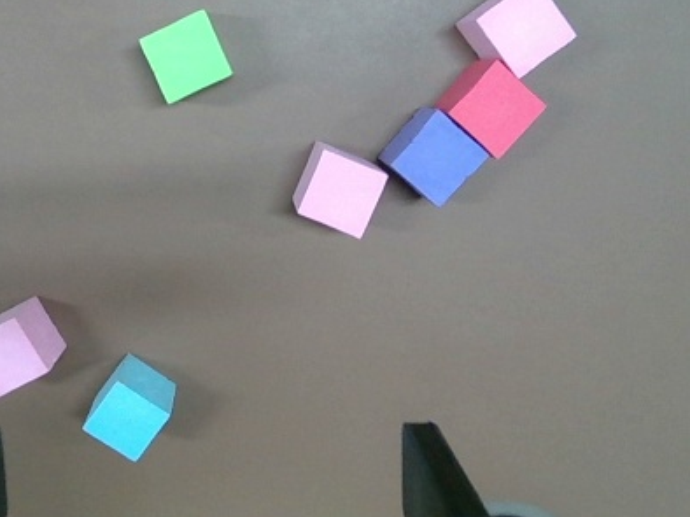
Q: Which way along the image's horizontal axis does the green block seen at (184, 53) need to go to meet the pink block seen at (519, 27)? Reply with left or right. Answer in JSON.
A: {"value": "right"}
Q: Which horizontal direction in the frame leads the pink foam cube seen at (340, 186) to the light blue cube seen at (133, 403)? Answer in JSON.
A: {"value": "left"}
Q: Would the gripper, opening to 3.1 centimetres, be too small for the light blue cube seen at (133, 403)? Answer in JSON.
A: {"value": true}
Q: Is the green block seen at (184, 53) narrow enough to be grasped by fingers that can open only to 15 centimetres? Answer in JSON.
A: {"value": true}
Q: The green block seen at (184, 53) won't move. To reach it, does the light blue cube seen at (133, 403) go up or down in the image? Answer in JSON.
A: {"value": "up"}
Q: Which way in the image, up or down, should the robot move the light blue cube seen at (133, 403) to put it at the pink foam cube seen at (340, 186)? Answer in JSON.
A: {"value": "up"}
